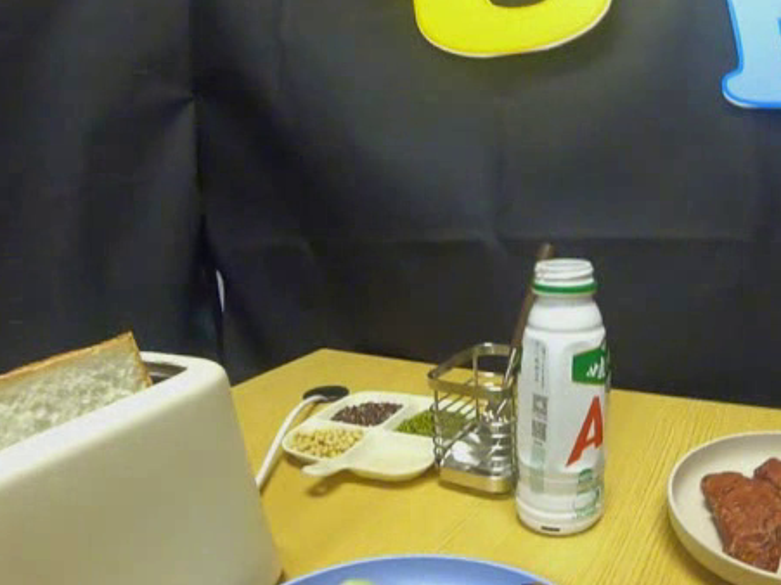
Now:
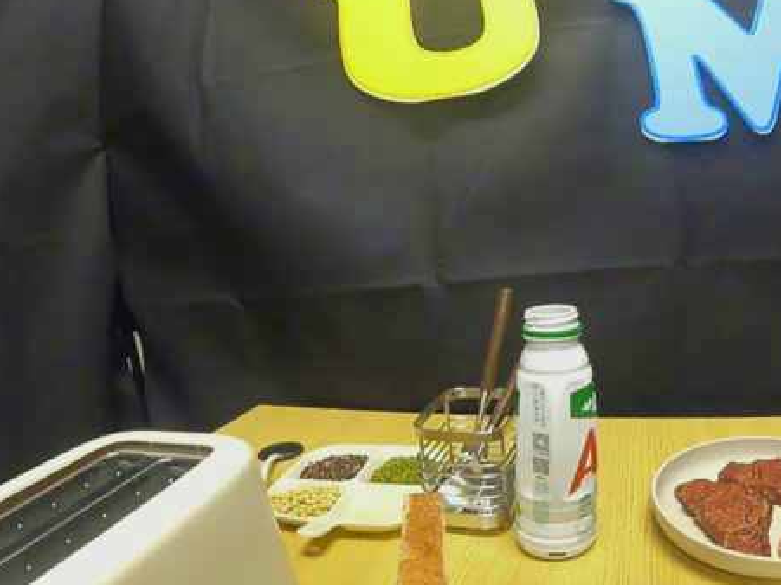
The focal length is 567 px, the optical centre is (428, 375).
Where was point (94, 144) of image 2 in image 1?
[184, 94]
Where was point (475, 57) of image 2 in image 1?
[547, 13]
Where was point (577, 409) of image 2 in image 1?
[580, 373]
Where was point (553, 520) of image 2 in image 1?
[549, 491]
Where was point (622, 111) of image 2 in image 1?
[702, 73]
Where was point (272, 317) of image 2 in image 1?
[342, 266]
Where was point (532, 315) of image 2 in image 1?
[543, 268]
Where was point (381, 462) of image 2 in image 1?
[413, 413]
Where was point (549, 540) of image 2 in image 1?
[545, 513]
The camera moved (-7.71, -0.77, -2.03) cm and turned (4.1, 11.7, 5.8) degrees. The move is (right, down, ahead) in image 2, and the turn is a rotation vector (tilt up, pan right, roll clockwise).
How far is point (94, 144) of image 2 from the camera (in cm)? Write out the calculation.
Same point in image 1: (184, 94)
Lens distortion: too large to triangulate
Estimated depth ≈ 75.8 cm
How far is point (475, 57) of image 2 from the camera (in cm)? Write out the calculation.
Same point in image 1: (547, 13)
Lens distortion: too large to triangulate
Estimated depth ≈ 61.5 cm
